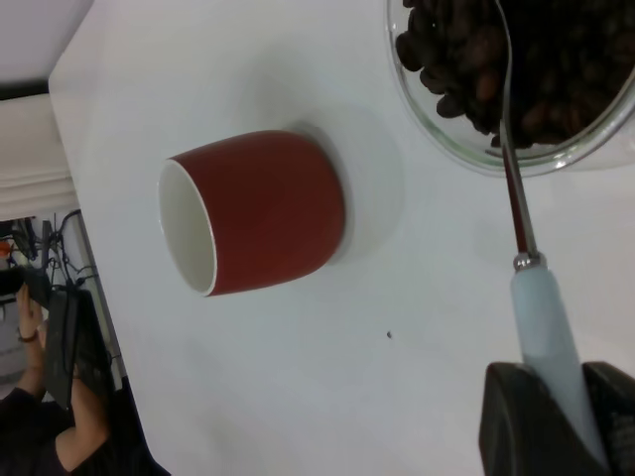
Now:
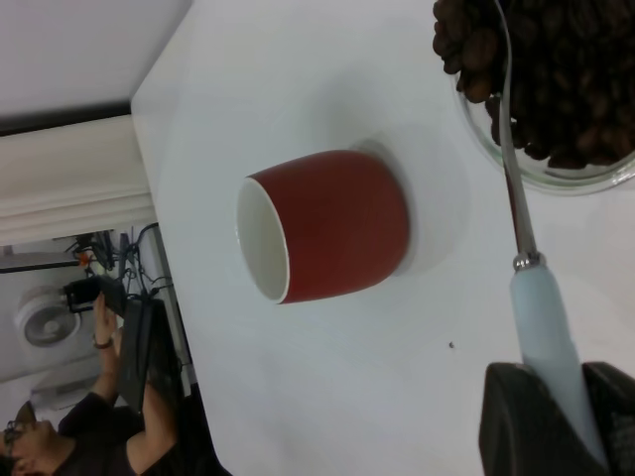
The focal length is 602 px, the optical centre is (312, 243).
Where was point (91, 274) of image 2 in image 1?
[13, 264]
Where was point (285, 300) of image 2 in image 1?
[213, 292]
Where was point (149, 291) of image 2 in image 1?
[74, 281]
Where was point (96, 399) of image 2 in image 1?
[22, 394]
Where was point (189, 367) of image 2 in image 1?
[118, 360]
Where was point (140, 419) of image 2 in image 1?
[69, 415]
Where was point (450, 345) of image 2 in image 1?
[388, 335]
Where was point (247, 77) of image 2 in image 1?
[171, 53]
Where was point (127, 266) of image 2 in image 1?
[50, 255]
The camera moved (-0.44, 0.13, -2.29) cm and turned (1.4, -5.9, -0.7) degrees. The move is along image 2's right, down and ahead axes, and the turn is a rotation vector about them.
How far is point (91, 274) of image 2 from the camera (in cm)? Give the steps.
Match in image 1: (13, 264)
Lens distortion: small
With the camera's turn undone = (13, 264) rotated by (-1.4, 5.9, 0.7) degrees = (86, 274)
Disparity in x = 86 − 91 = -5 px, too small to triangulate
Depth by eye ≈ 228.7 cm
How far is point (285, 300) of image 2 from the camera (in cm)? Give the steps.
Match in image 1: (213, 292)
Lens distortion: small
With the camera's turn undone = (213, 292) rotated by (-1.4, 5.9, 0.7) degrees = (275, 305)
Disparity in x = 275 − 285 = -10 px
Pixels from centre = 275 − 312 = -37 px
Depth = (focal length × move right − pixels from centre × move ahead) / disparity = (602 × (-0.44) − (-37) × (-2.29)) / (-10) = (-264.88 − 84.73) / (-10) = -349.61 / (-10) = 35.0 cm
